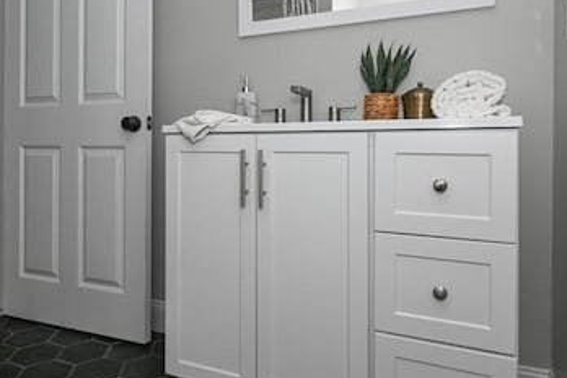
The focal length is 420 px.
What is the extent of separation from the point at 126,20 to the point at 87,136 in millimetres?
540

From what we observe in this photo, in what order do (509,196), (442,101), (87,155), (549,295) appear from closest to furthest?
(509,196)
(442,101)
(549,295)
(87,155)

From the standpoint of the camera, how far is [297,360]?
48.9 inches

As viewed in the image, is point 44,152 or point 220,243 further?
point 44,152

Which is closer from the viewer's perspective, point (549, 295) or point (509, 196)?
point (509, 196)

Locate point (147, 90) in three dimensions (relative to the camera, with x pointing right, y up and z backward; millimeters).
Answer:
(-586, 427, -1724)

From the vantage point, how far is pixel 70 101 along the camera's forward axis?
5.99 ft

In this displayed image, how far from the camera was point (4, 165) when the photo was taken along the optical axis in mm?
2005

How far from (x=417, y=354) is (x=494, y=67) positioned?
3.06 feet

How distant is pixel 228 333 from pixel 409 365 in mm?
519

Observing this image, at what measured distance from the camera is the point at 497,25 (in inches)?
54.3

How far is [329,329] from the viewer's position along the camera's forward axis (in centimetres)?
120

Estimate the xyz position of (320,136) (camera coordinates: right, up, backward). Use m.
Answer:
(0.10, 0.15, -1.16)

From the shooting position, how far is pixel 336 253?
117cm

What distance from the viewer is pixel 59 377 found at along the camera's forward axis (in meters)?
1.56

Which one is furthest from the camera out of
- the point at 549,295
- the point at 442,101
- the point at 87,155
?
the point at 87,155

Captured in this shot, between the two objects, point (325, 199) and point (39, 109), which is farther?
point (39, 109)

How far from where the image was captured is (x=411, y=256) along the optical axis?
1110mm

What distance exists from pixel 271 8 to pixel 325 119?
52cm

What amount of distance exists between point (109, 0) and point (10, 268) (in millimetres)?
1366

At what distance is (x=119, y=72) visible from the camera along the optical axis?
5.70ft

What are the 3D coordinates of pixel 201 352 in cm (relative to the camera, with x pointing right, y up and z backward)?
(-26, -50, -137)

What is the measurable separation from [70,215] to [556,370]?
6.28 ft
